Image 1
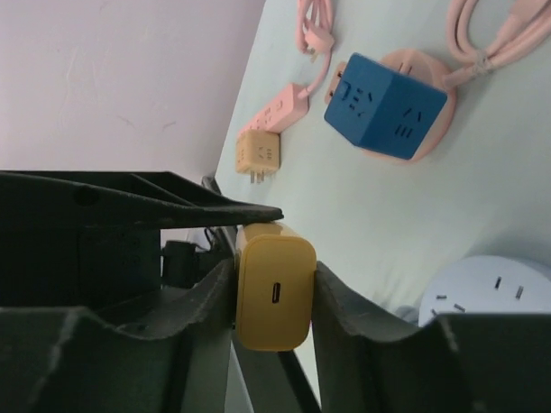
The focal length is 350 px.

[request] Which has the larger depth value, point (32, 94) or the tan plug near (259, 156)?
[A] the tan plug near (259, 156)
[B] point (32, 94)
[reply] B
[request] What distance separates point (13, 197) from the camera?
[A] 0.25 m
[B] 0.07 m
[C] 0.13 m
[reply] C
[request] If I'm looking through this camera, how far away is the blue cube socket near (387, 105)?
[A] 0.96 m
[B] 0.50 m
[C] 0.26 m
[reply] C
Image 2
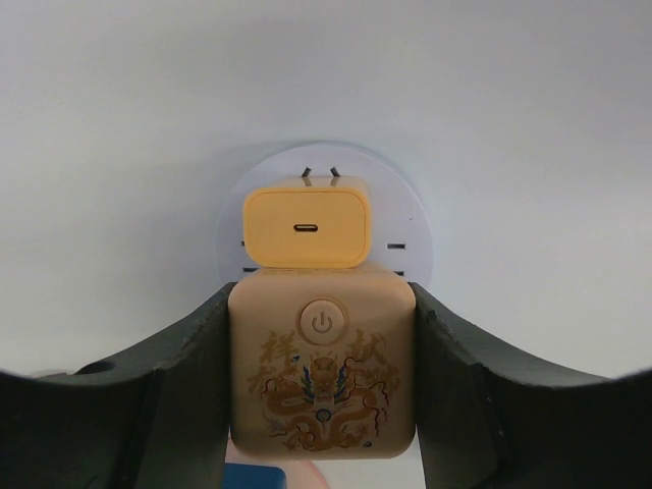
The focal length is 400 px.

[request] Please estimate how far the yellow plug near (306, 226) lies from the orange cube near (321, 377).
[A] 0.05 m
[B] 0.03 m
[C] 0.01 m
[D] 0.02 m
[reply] A
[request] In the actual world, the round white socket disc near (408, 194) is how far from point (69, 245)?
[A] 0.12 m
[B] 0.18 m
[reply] B
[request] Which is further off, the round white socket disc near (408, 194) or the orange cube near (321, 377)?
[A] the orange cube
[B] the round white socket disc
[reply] B
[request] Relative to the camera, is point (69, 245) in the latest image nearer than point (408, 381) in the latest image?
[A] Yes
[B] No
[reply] B
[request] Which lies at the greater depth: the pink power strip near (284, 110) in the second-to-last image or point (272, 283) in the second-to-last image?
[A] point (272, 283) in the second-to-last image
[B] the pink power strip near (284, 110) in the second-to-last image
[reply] B
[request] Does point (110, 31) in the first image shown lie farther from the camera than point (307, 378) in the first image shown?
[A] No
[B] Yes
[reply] B
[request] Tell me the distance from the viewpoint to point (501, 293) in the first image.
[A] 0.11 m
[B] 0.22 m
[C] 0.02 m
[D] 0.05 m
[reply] B
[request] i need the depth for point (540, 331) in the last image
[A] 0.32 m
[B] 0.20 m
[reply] B
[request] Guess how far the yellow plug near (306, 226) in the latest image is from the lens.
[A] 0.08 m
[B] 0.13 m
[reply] B
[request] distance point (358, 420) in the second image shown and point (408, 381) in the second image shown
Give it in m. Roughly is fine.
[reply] 0.02 m
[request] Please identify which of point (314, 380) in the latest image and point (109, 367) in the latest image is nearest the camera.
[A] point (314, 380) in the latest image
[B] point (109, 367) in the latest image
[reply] B
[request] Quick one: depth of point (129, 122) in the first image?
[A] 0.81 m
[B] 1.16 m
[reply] A
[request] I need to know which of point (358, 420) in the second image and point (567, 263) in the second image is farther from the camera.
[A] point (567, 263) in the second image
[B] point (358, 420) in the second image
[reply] A
